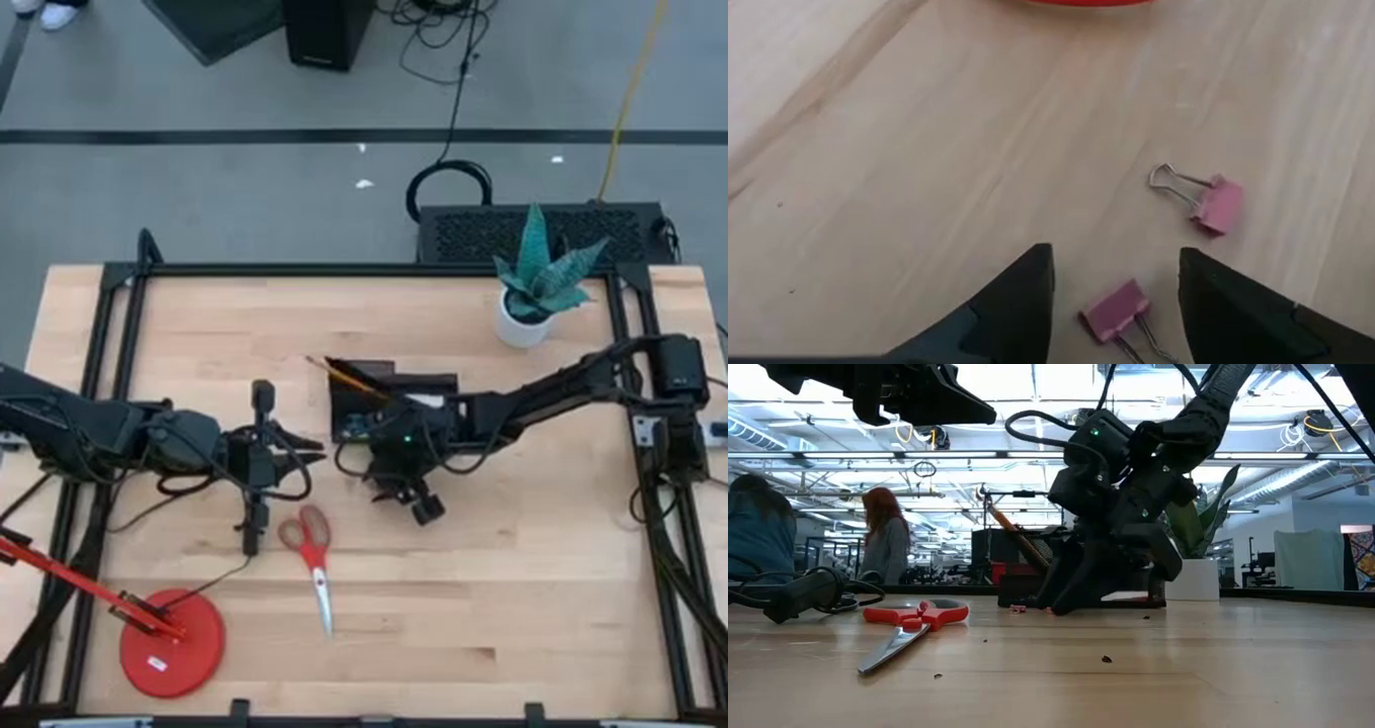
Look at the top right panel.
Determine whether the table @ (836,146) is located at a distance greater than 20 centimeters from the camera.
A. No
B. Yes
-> A
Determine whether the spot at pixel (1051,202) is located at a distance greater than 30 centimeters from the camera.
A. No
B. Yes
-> A
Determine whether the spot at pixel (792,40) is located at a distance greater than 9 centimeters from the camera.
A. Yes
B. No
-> A
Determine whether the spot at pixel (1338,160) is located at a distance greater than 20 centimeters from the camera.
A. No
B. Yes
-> A
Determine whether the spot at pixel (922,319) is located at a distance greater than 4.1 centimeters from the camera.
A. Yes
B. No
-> A
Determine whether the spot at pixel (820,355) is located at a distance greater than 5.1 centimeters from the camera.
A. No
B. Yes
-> B
